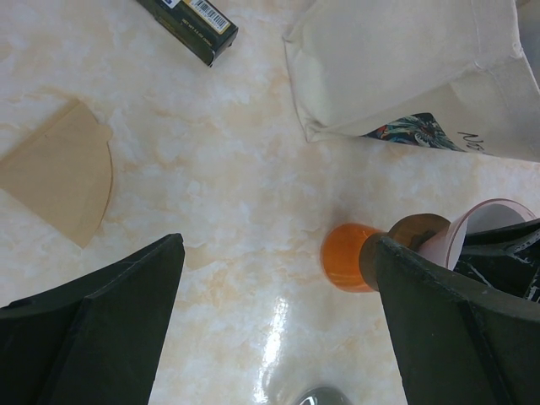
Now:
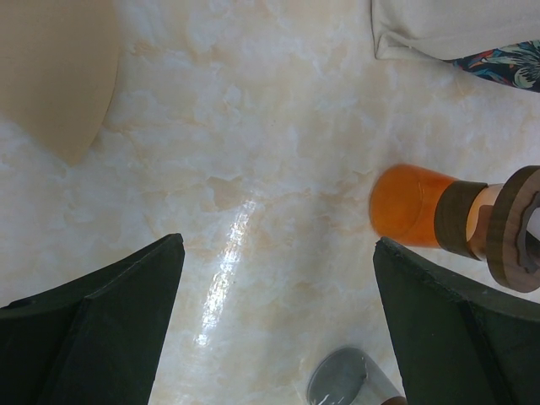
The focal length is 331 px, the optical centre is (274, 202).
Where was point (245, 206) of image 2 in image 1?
[211, 265]
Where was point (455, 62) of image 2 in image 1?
[367, 136]
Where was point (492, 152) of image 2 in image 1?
[443, 197]
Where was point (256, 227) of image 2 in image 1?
[221, 281]
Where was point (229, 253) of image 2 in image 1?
[201, 303]
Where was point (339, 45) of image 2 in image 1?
[274, 138]
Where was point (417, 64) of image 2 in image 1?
[347, 140]
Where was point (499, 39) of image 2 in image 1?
[380, 119]
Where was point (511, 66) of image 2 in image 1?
[408, 133]
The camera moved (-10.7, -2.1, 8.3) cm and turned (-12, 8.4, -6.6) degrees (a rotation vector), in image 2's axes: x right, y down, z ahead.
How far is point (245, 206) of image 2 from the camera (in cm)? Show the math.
Same point in image 1: (211, 265)
Lens distortion: small
With the camera's turn undone = (211, 265) rotated by (12, -8.4, 6.6) degrees = (157, 185)
Shift in x = 157 - 245 = -88 px
Pixels from centre = 157 - 274 = -117 px
Depth = (focal length · move right - pixels from centre · move ahead) / shift = (331 · (-10.7) - (-117) · 8.3) / (-88) = (-3541.7 - (-971.1)) / (-88) = -2570.6 / (-88) = 29.2 cm
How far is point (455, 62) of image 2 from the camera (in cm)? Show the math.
Same point in image 1: (367, 136)
Lens distortion: small
With the camera's turn undone = (367, 136) rotated by (12, -8.4, 6.6) degrees = (332, 72)
Shift in x = 332 - 455 = -123 px
Pixels from centre = 332 - 274 = 58 px
Depth = (focal length · move right - pixels from centre · move ahead) / shift = (331 · (-10.7) - 58 · 8.3) / (-123) = (-3541.7 - 481.4) / (-123) = -4023.1 / (-123) = 32.7 cm
